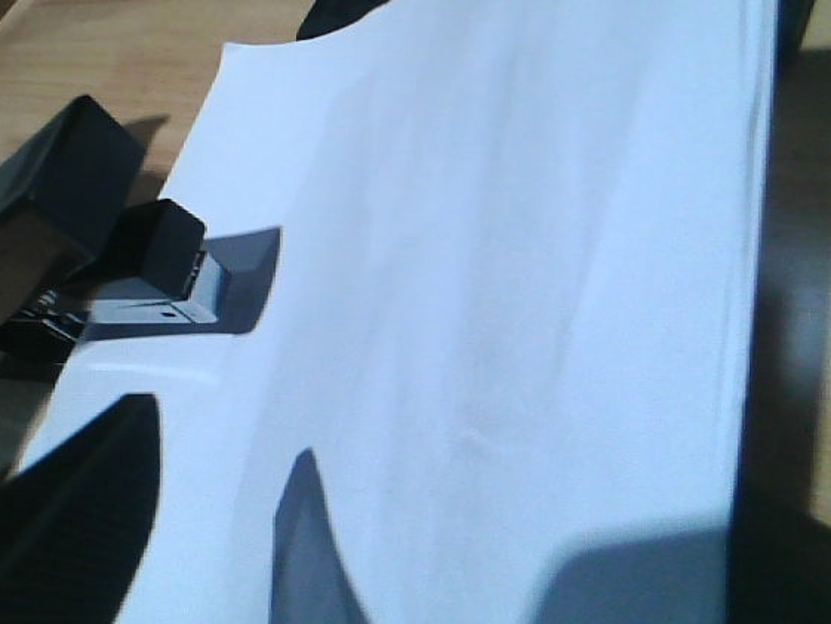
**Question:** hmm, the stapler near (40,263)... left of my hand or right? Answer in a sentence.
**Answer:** The side of the gripper that the stapler near (40,263) is on is the left.

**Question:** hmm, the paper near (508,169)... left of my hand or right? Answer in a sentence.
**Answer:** The side of the gripper that the paper near (508,169) is on is the right.

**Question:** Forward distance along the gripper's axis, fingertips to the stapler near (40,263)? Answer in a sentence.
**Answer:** In the gripper's forward direction, the gap from the tips to the stapler near (40,263) measures 2 inches.

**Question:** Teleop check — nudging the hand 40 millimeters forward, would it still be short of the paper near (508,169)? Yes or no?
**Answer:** yes

